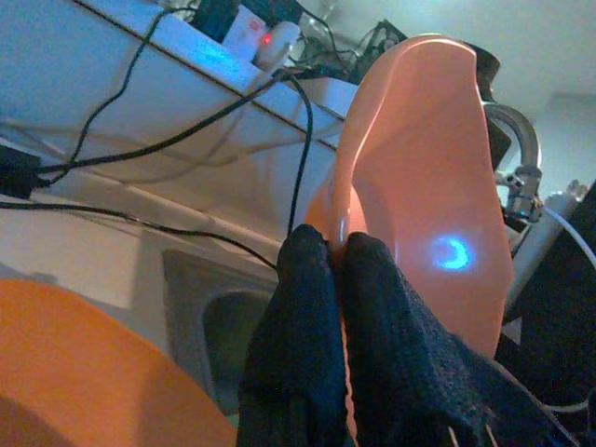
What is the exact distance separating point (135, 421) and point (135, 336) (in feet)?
0.219

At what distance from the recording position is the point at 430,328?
0.065m

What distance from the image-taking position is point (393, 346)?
6.1 centimetres

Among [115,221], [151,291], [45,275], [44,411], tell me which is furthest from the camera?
[115,221]

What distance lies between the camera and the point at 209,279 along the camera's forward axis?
439 millimetres

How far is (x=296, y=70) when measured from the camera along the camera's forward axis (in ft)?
1.611

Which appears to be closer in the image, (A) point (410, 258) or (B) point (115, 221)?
(A) point (410, 258)

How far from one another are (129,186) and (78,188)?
0.183 ft

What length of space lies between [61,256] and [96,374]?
15.8 centimetres

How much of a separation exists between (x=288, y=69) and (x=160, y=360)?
37.9 cm

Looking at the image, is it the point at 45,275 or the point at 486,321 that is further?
the point at 45,275

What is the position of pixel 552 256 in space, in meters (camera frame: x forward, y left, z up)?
(0.628, -0.420, -0.047)

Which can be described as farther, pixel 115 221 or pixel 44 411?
pixel 115 221

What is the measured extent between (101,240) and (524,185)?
447mm

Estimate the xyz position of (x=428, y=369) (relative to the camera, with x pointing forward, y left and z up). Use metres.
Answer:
(0.058, -0.020, -0.022)

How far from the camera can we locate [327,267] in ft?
0.256

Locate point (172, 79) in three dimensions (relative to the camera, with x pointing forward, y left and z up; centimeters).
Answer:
(42.7, 14.7, 16.9)

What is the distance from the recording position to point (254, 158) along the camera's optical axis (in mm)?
508

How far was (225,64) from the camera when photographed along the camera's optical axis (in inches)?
17.08

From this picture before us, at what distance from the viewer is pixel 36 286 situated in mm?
251

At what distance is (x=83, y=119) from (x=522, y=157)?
0.482 m

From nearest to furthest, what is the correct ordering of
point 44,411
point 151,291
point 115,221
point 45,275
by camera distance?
point 44,411, point 45,275, point 151,291, point 115,221

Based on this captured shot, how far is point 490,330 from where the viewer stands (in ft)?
0.689
